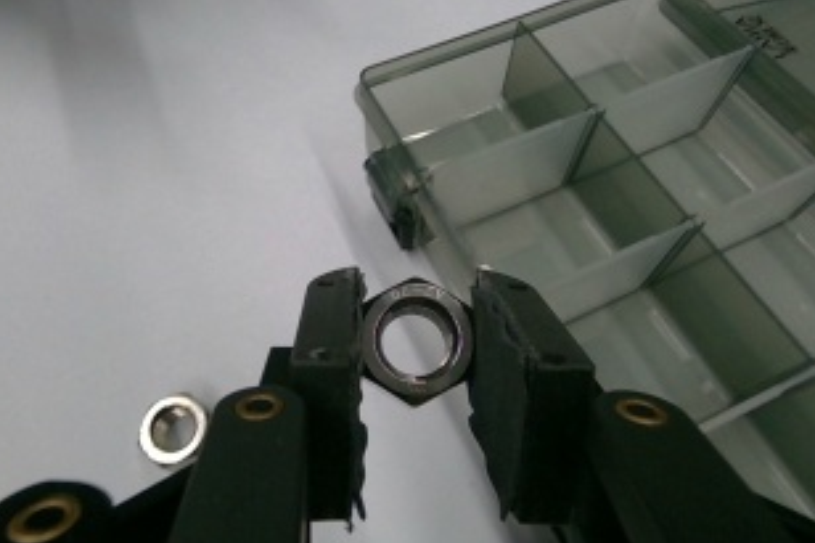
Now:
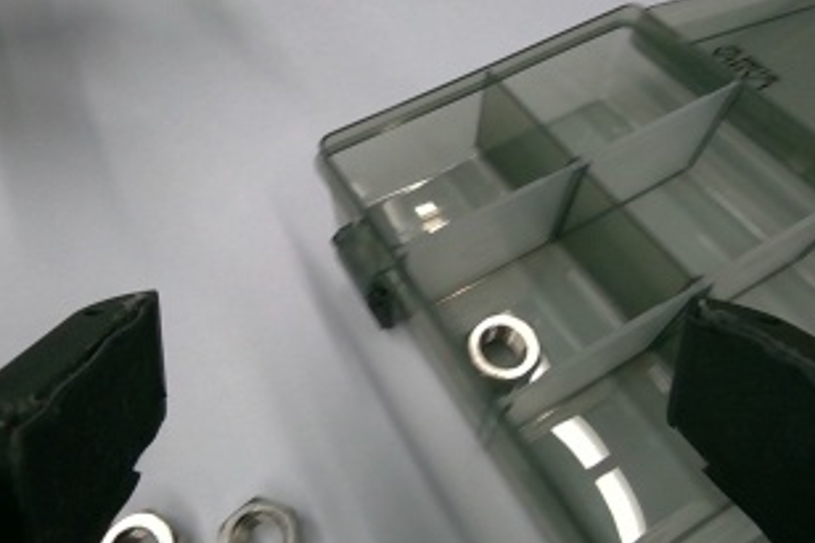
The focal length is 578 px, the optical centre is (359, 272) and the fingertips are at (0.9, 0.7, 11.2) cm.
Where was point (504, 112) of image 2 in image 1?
[531, 63]
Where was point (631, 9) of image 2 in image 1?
out of view
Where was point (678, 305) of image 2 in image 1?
[672, 239]
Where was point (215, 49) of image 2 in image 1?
out of view
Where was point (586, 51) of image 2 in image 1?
[613, 11]
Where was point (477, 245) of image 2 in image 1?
[496, 178]
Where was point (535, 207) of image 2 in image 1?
[552, 149]
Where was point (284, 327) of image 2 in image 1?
[312, 247]
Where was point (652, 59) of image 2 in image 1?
[676, 24]
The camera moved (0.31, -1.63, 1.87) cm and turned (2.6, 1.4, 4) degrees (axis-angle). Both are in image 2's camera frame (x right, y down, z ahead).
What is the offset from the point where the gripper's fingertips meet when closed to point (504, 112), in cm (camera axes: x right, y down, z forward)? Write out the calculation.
Match in image 1: (531, 63)
Lens distortion: small
Without the rotation = (531, 63) rotated by (-2.6, -1.4, -4) degrees = (499, 83)
Parallax in y = 83 - 112 = -29 px
Pixels from centre = 83 - 272 = -189 px
Depth = (focal length * move down - pixels from centre * move ahead) / parallax = (578 * (-1.63) - (-189) * 1.87) / (-29) = (-942.14 - (-353.43)) / (-29) = -588.71 / (-29) = 20.3 cm
Right of the camera = (x - centre x) * depth / focal length = (504 - 359) * 20.3 / 578 = 5.1 cm
Down from the camera = (y - centre y) * depth / focal length = (112 - 272) * 20.3 / 578 = -5.6 cm
From the fingertips = (right, down, depth) - fingertips = (5.1, -5.6, 20.3) - (0.9, 0.7, 11.2) = (4.2, -6.3, 9.1) cm
Is that point where the fingertips would close? no
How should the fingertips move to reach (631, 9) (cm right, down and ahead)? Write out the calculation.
Match in image 1: out of view, so can't triangulate
Depth by eye ~ 20.4 cm
Right of the camera ~ 9.7 cm
Down from the camera ~ -9.4 cm
From the fingertips = (right, down, depth) - fingertips = (9.7, -9.4, 20.4) - (0.9, 0.7, 11.2) = (8.8, -10.1, 9.2) cm
Is that point where the fingertips would close? no
